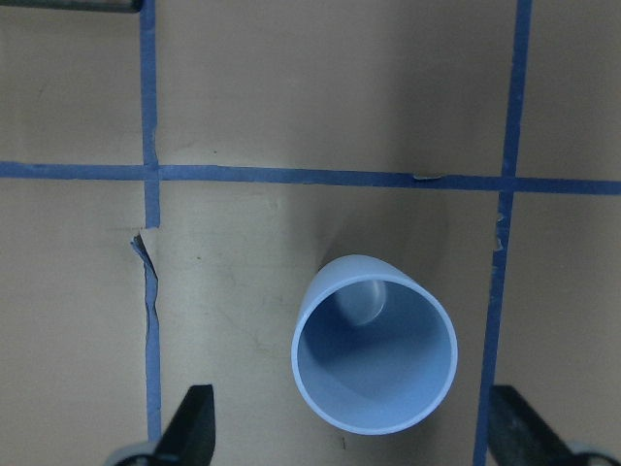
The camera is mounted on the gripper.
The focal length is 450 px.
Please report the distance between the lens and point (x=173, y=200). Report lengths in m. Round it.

Somewhere near 0.30 m.

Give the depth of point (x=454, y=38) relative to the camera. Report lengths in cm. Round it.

Estimated at 29 cm.

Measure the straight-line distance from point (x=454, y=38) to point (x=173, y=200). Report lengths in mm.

It comes to 212 mm.

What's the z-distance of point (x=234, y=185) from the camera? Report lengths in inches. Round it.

12 in from the camera.

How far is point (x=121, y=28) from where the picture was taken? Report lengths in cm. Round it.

Estimated at 28 cm.

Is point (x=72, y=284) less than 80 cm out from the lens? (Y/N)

Y

